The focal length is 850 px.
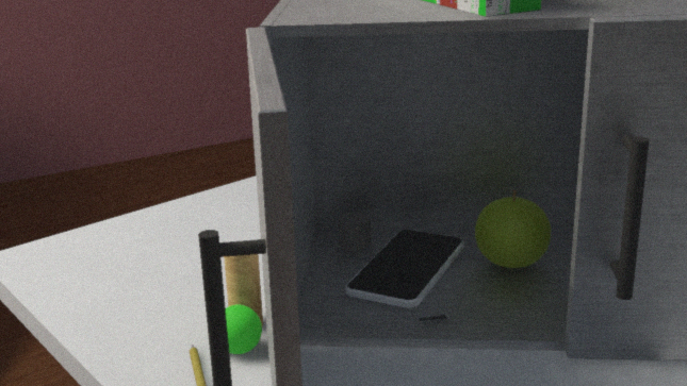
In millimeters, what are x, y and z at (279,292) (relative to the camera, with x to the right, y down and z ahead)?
(-33, 51, 436)

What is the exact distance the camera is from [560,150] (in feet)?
2.830

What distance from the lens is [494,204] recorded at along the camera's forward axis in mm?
798

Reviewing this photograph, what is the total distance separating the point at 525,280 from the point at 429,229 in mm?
141

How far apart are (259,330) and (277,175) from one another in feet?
0.978

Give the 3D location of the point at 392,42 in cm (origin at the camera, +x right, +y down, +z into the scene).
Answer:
(4.7, -14.7, 83.3)

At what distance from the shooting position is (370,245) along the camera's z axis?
86.2 cm

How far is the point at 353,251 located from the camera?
85.1 cm

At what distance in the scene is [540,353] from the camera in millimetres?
687

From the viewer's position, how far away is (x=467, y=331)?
0.704 meters

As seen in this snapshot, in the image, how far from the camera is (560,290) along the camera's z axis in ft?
2.511

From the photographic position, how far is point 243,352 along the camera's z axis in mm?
684

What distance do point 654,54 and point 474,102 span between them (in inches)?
10.89

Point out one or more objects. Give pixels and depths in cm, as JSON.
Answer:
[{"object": "ball", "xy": [242, 329], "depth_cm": 67.3}, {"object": "phone", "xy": [405, 268], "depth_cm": 79.5}]
